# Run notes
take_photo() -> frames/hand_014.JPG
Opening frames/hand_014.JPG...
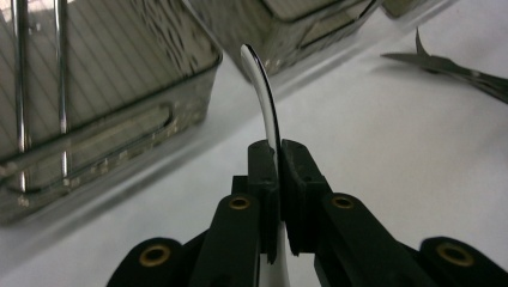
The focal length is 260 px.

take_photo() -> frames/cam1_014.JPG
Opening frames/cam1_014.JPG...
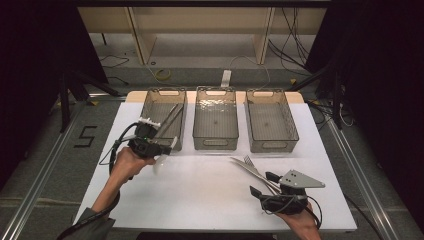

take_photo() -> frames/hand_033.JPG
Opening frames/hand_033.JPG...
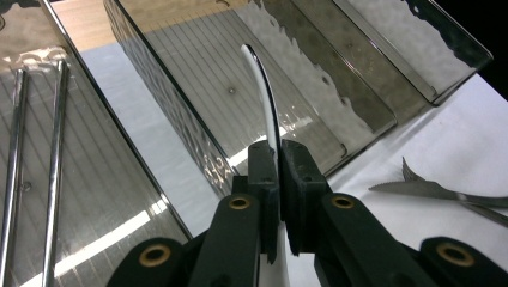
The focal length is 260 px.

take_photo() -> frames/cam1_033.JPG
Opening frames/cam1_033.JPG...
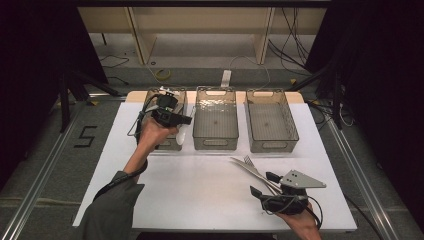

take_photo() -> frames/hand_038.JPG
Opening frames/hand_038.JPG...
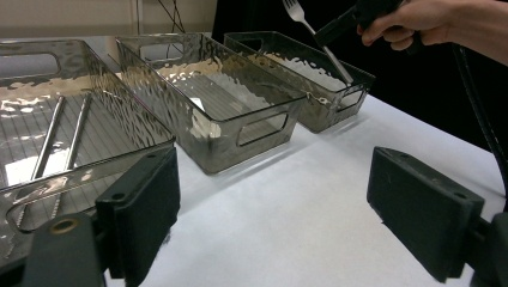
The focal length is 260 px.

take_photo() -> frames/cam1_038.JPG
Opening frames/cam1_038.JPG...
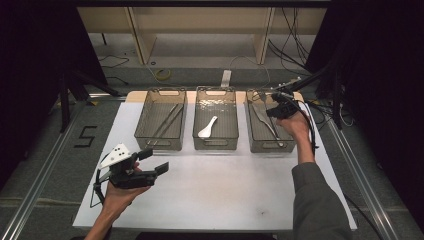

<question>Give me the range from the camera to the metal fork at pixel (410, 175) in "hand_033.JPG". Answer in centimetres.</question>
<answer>Roughly 29.6 cm.</answer>
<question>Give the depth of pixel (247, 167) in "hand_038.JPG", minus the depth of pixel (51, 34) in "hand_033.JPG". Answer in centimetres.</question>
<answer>8.2 cm.</answer>
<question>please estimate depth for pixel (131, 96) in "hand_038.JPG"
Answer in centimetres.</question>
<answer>Roughly 27.6 cm.</answer>
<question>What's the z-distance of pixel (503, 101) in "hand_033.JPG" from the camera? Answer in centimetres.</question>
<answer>Roughly 40.8 cm.</answer>
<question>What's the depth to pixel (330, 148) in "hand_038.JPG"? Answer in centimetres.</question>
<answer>Roughly 39.7 cm.</answer>
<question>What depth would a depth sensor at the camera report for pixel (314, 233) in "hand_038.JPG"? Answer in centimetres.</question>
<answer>Roughly 26.7 cm.</answer>
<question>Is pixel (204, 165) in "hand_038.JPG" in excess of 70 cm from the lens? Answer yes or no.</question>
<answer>No.</answer>
